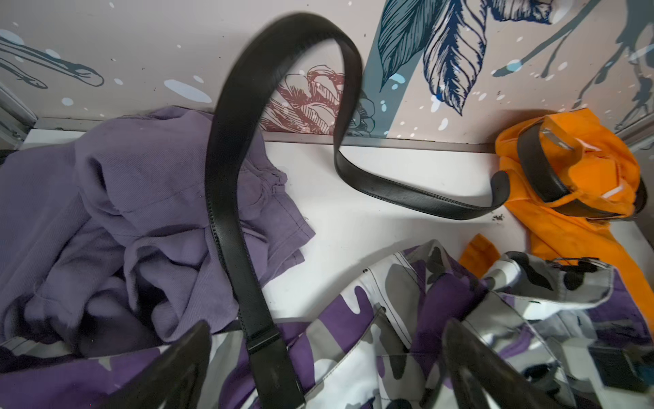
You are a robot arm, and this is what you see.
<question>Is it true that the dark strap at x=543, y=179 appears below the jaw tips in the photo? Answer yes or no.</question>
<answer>No.</answer>
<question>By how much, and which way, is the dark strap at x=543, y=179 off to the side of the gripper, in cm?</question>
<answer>Looks like 35 centimetres right.</answer>
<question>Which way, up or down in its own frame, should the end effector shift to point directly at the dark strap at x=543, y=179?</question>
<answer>It's down.</answer>
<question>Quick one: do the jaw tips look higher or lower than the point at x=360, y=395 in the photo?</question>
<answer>In the photo, the jaw tips appear higher than the point at x=360, y=395.</answer>
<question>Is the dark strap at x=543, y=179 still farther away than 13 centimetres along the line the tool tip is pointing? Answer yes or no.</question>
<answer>yes</answer>
